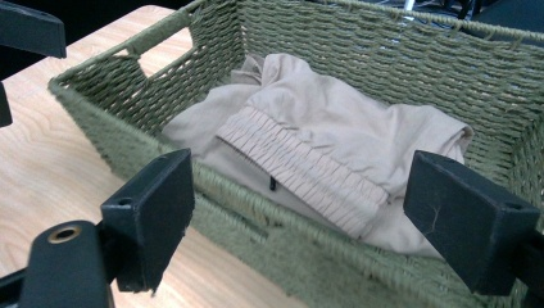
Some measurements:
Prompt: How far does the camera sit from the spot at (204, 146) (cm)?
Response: 30.2cm

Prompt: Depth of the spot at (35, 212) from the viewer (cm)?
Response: 29.8cm

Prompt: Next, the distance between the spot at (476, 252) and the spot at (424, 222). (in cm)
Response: 1.8cm

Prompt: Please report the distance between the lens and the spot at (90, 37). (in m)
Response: 0.556m

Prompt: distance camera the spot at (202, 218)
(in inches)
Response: 9.1in

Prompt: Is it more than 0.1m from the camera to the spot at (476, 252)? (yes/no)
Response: no

